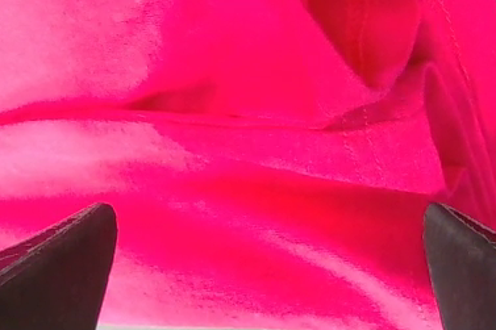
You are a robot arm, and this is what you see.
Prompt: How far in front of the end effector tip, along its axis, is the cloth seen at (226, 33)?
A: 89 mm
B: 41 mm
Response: B: 41 mm

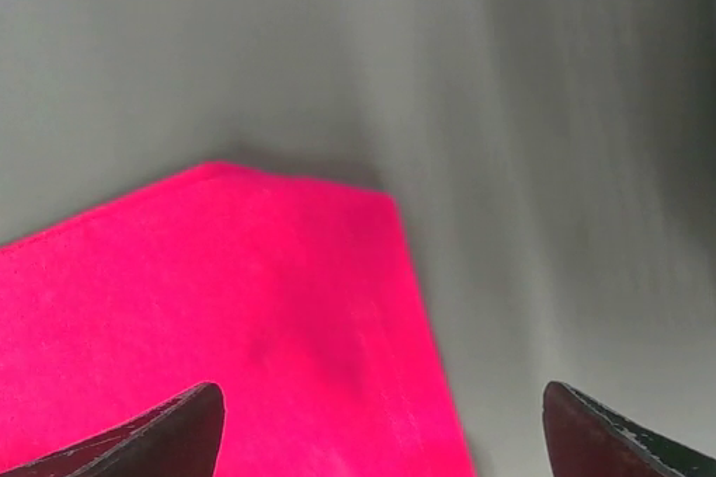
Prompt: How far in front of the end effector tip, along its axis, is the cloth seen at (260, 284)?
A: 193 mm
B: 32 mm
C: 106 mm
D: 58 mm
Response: B: 32 mm

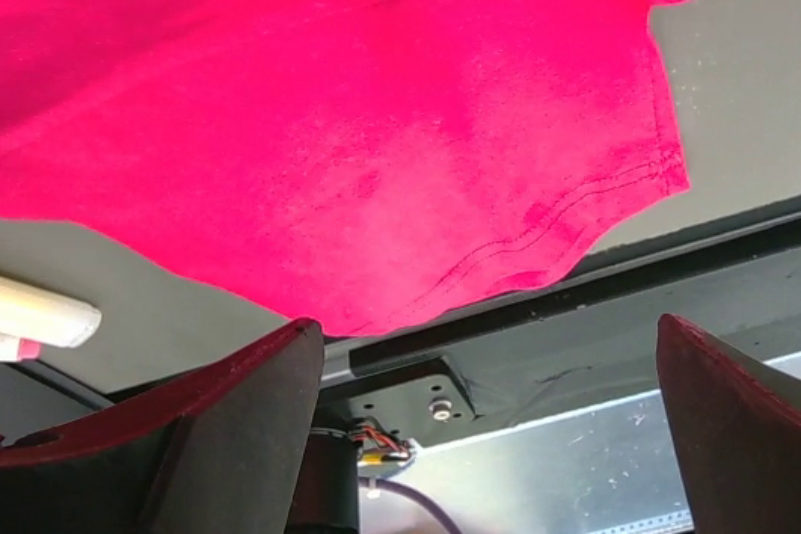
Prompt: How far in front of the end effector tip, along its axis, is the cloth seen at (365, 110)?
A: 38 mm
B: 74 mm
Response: B: 74 mm

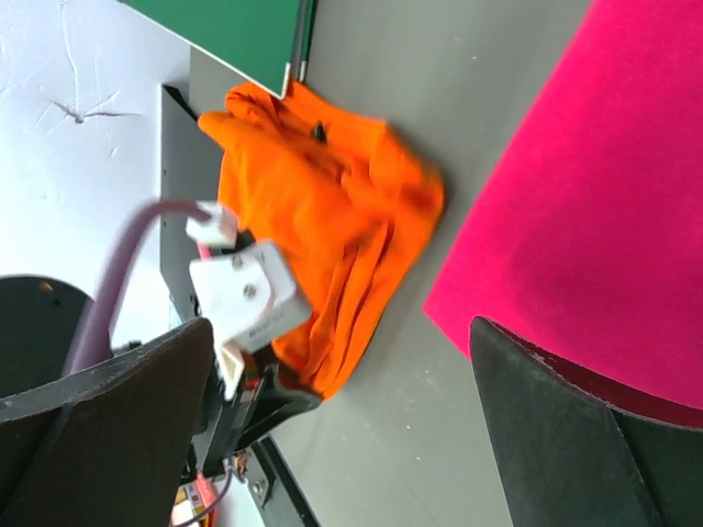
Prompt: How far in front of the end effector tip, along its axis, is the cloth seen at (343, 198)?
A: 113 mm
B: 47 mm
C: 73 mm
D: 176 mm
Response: A: 113 mm

